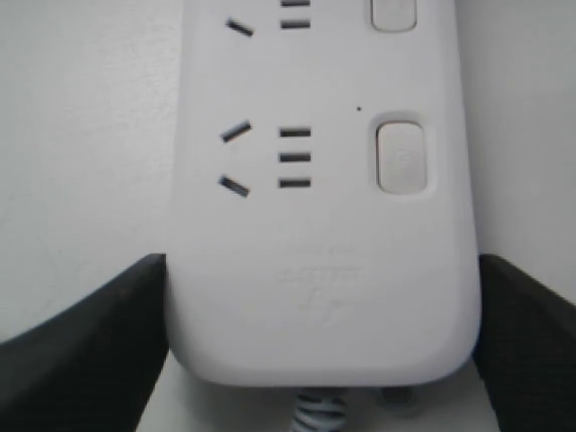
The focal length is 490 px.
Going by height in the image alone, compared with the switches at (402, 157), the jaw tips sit lower.
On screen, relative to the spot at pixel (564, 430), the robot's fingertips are higher.
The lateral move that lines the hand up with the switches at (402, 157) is 0.017 m right.
